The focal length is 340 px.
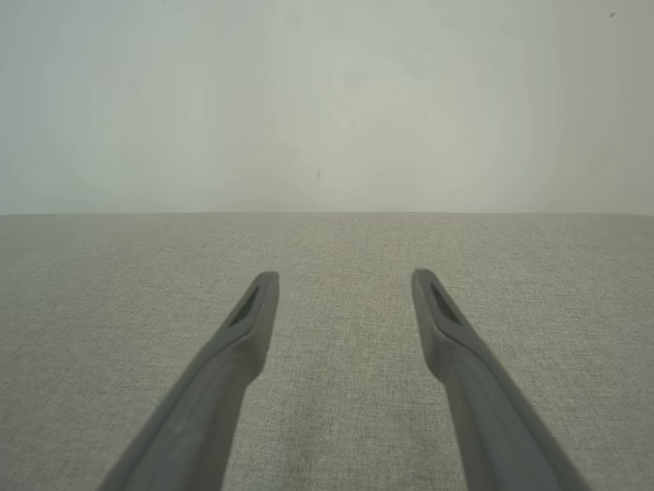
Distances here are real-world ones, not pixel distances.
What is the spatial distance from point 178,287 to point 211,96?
357mm

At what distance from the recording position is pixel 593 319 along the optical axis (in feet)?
0.66

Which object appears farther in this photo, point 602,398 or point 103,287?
point 103,287

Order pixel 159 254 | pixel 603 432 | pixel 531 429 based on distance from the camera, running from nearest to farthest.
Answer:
pixel 531 429
pixel 603 432
pixel 159 254

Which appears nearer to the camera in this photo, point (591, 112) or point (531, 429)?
point (531, 429)

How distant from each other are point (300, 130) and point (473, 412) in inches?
19.79

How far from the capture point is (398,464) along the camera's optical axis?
0.14m

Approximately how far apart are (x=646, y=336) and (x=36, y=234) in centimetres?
55.2

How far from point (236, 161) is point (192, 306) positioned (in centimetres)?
36.2

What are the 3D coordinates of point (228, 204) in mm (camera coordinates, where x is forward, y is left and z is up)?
(594, 164, 68)

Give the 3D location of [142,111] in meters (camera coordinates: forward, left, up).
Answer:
(0.553, 0.280, 0.204)

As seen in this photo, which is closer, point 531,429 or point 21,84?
point 531,429

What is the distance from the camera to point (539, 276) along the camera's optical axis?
24.4 centimetres

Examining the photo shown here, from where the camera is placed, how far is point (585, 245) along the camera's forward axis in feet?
0.93

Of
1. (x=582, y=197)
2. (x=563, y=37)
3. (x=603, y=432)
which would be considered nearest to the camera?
(x=603, y=432)

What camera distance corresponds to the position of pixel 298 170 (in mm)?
545

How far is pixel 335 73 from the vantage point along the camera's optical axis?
1.552 ft

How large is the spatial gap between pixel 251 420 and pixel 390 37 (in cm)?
46.3

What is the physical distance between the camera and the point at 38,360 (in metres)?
0.22

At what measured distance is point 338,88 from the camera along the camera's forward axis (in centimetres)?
48.0

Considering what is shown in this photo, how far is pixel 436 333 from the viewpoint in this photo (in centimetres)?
8.2

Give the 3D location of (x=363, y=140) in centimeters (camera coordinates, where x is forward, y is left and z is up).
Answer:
(50.4, -5.6, 15.4)

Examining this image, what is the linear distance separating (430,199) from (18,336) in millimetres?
489
